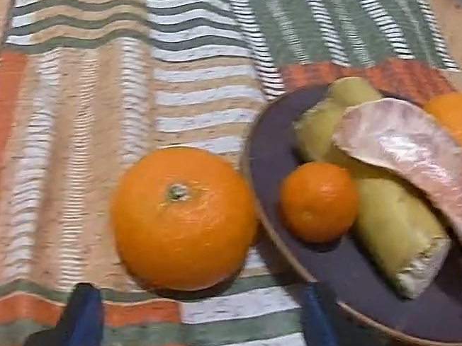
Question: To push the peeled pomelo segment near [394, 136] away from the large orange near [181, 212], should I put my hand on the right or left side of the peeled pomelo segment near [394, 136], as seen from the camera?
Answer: Left

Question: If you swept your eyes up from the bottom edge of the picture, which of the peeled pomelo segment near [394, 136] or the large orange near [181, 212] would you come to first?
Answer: The large orange

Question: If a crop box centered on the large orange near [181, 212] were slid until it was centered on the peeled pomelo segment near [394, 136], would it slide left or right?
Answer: Right

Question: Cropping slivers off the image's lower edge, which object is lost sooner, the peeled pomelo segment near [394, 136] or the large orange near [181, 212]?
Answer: The large orange

